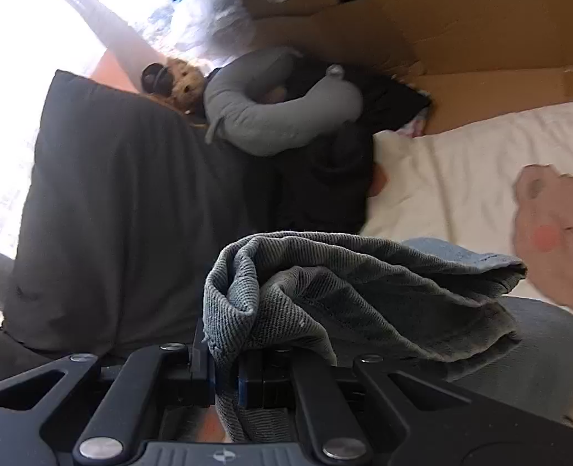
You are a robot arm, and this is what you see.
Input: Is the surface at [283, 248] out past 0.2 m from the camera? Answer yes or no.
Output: No.
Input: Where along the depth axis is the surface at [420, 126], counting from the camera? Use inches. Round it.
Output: It's 26 in away.
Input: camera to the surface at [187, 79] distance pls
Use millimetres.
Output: It's about 738 mm away.
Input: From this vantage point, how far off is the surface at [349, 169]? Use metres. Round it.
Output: It's 0.60 m away.
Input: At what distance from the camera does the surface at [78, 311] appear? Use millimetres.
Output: It's roughly 618 mm from the lens.
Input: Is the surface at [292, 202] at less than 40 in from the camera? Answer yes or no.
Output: Yes.
